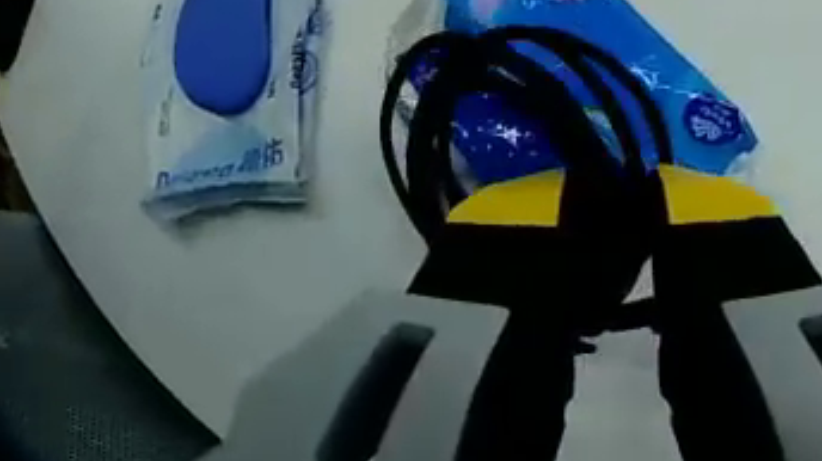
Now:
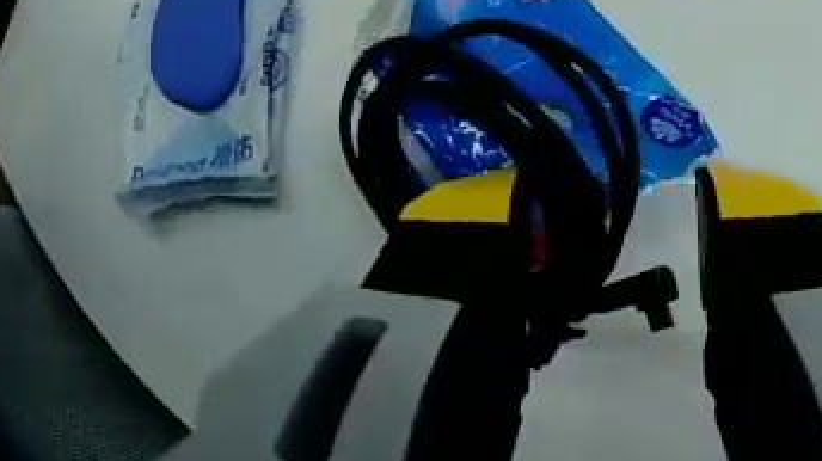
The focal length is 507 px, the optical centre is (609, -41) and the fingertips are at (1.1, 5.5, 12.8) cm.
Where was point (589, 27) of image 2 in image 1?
[625, 26]
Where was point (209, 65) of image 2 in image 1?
[235, 68]
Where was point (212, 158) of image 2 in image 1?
[240, 163]
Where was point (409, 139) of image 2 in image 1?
[451, 143]
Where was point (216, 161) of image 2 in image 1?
[244, 166]
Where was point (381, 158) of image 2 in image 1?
[425, 162]
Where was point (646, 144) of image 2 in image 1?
[684, 144]
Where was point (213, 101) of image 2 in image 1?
[241, 104]
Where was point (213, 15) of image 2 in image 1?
[239, 17]
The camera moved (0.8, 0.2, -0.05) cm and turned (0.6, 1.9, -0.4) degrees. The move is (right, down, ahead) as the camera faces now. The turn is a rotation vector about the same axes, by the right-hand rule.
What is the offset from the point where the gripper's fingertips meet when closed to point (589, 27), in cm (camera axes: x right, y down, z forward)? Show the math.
Match in image 1: (625, 26)
Lens distortion: small
Without the rotation = (625, 26) rotated by (-0.6, -1.9, 0.4) degrees = (608, 31)
Shift in x = 608 - 589 = 19 px
Pixels from centre = 608 - 609 = -1 px
Depth = (focal length × move right - pixels from centre × move ahead) / shift = (507 × 0.8 - (-1) × (-0.05)) / 19 = (405.6 - 0.05) / 19 = 405.55 / 19 = 21.3 cm
Right of the camera = (x - centre x) × depth / focal length = (589 - 609) × 21.3 / 507 = -0.8 cm
Down from the camera = (y - centre y) × depth / focal length = (27 - (-41)) × 21.3 / 507 = 2.9 cm
Offset = (right, down, depth) - fingertips = (-0.8, 2.9, 21.3) - (1.1, 5.5, 12.8) = (-1.9, -2.6, 8.5) cm
Would the fingertips close on that exact spot? no
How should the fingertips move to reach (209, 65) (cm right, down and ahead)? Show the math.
Match in image 1: (235, 68)
Lens distortion: too large to triangulate
Depth by eye ≈ 19.7 cm
Right of the camera ≈ -20.7 cm
Down from the camera ≈ 5.5 cm
Offset = (right, down, depth) - fingertips = (-20.7, 5.5, 19.7) - (1.1, 5.5, 12.8) = (-21.8, 0.0, 6.9) cm
Would the fingertips close on that exact spot? no
